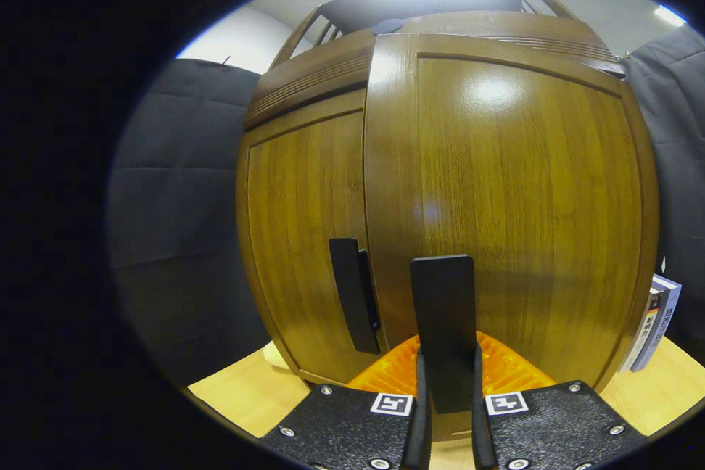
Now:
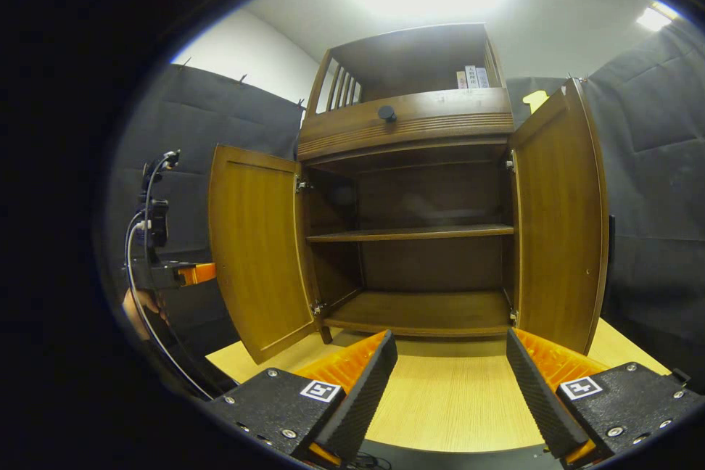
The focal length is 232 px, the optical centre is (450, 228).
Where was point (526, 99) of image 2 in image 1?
hidden
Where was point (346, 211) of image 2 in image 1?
hidden
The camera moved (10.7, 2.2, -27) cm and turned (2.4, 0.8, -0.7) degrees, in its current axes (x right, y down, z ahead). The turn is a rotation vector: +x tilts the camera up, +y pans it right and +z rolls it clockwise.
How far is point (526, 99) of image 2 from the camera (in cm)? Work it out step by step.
Same point in image 1: hidden, so can't triangulate
Depth ≈ 107.8 cm
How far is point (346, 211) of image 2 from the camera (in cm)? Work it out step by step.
Same point in image 1: hidden, so can't triangulate
Depth ≈ 59.6 cm
